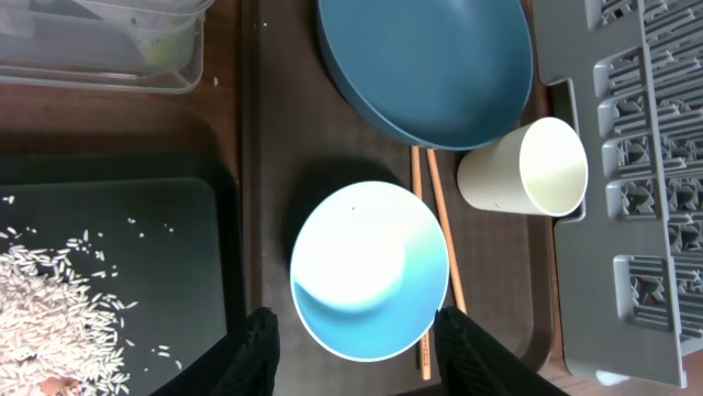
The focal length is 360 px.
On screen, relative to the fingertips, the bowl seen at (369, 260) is higher.
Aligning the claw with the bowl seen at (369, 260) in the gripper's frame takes 1.3 cm right and 9.9 cm down.
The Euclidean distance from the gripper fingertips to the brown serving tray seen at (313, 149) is 19.9 cm.
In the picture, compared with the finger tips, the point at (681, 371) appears lower.
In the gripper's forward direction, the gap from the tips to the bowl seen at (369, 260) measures 16.6 cm.
